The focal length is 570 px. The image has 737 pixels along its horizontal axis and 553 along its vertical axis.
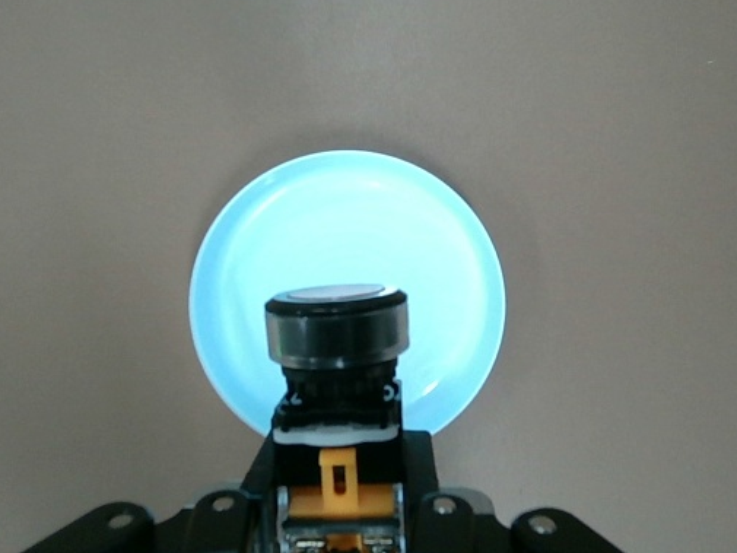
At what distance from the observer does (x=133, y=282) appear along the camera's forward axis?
0.35 meters

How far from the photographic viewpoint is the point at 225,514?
115 mm

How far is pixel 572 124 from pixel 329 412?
0.28 metres

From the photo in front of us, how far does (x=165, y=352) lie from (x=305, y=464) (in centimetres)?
25.6

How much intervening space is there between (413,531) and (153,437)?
11.91 inches

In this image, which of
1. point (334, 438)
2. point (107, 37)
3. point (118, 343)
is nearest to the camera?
point (334, 438)

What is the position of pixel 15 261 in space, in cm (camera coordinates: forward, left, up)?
(34.7, 21.4, 0.9)

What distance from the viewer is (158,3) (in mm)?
323

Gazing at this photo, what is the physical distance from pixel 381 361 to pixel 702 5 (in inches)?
12.94

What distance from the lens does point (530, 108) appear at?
1.097ft

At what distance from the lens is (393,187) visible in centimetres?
33.3

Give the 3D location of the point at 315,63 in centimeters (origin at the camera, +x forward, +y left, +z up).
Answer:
(32.9, 3.1, 12.5)

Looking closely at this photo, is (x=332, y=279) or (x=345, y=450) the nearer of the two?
(x=345, y=450)

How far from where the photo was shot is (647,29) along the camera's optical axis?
327 millimetres

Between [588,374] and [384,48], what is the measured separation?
240mm

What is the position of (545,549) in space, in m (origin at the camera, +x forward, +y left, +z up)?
(0.102, -0.032, -0.049)

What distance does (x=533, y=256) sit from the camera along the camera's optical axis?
350mm

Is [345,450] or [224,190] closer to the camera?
[345,450]

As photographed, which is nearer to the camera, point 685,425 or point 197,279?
point 197,279

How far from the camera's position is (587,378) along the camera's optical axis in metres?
0.36

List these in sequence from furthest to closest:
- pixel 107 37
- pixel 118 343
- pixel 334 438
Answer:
pixel 118 343
pixel 107 37
pixel 334 438

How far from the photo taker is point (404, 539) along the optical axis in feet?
0.42

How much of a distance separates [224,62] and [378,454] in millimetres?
275
